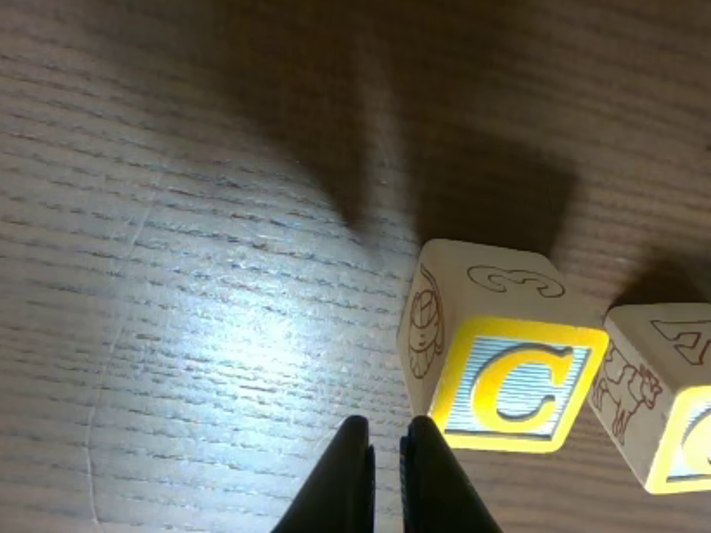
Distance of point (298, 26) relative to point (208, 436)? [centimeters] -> I'd say 9.7 cm.
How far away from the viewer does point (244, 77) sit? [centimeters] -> The camera is 10.1 cm from point (244, 77).
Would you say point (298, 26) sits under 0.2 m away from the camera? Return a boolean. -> true
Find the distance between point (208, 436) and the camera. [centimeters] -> Its depth is about 13.9 cm.
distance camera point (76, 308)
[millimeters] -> Roughly 120 mm from the viewpoint.
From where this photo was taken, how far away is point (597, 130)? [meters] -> Point (597, 130) sits about 0.111 m away.
